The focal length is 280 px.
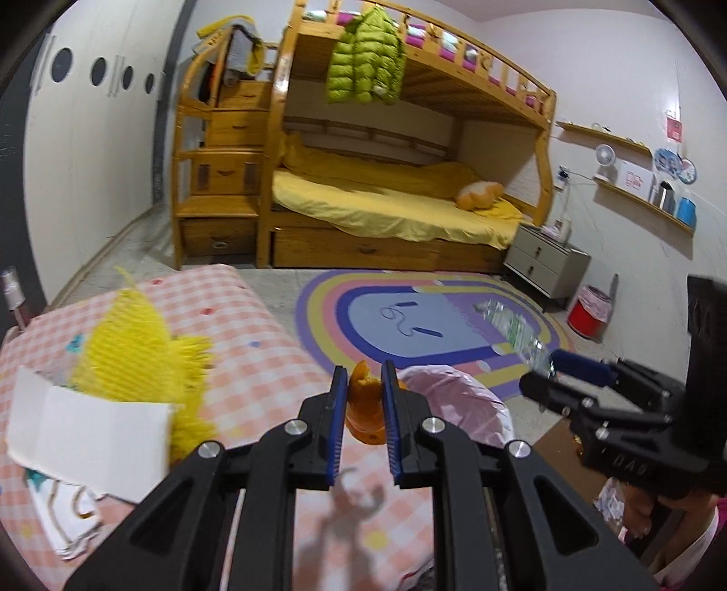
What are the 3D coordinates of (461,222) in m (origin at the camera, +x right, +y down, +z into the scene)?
(0.588, -0.504, 1.538)

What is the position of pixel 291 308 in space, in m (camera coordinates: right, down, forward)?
(-0.277, 0.006, 1.065)

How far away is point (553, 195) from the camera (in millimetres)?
1636

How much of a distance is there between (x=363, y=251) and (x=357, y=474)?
129.3 centimetres

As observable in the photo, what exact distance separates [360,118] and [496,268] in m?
1.834

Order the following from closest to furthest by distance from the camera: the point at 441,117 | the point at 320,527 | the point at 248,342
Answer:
the point at 320,527 < the point at 248,342 < the point at 441,117

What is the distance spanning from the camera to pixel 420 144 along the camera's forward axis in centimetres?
251.6

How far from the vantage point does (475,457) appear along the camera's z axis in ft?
0.200

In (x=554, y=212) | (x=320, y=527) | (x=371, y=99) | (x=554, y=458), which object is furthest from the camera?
(x=554, y=212)

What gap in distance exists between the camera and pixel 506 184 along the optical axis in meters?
2.058

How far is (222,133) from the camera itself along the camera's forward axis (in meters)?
1.402

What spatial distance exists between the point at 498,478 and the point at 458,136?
3282 mm

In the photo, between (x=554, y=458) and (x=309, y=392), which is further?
(x=554, y=458)

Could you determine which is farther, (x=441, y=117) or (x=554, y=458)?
(x=441, y=117)

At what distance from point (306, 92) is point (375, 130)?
763 mm

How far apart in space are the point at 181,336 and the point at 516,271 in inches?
72.81

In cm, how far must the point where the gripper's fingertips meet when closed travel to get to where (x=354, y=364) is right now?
76.5

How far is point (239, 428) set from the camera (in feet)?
0.636

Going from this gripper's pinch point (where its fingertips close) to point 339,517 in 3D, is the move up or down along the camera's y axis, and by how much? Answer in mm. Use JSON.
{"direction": "down", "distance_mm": 107}

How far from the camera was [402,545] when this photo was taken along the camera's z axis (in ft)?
0.445

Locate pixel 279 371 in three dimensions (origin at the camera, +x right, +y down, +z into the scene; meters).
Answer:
(-0.080, 0.061, 0.257)

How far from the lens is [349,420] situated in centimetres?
12.6

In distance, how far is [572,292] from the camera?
4.984 ft

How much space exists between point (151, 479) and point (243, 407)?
4.20 inches

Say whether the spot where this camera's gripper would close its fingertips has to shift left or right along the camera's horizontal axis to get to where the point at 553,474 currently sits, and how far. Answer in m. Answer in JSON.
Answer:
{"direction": "right", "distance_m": 0.049}

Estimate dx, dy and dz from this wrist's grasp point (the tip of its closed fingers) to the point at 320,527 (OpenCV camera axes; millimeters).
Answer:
(-28, 110, 11)

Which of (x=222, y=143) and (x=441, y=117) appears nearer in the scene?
(x=222, y=143)
